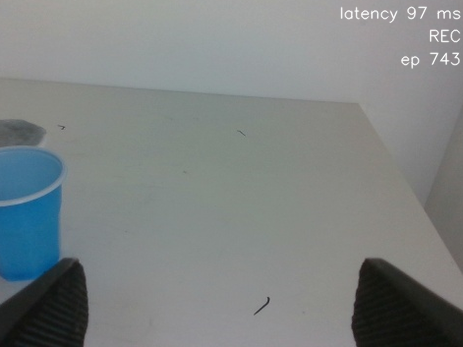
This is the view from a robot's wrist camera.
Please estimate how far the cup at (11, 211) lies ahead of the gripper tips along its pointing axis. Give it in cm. 14.5 cm
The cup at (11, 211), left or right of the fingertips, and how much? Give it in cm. 12.2 cm left
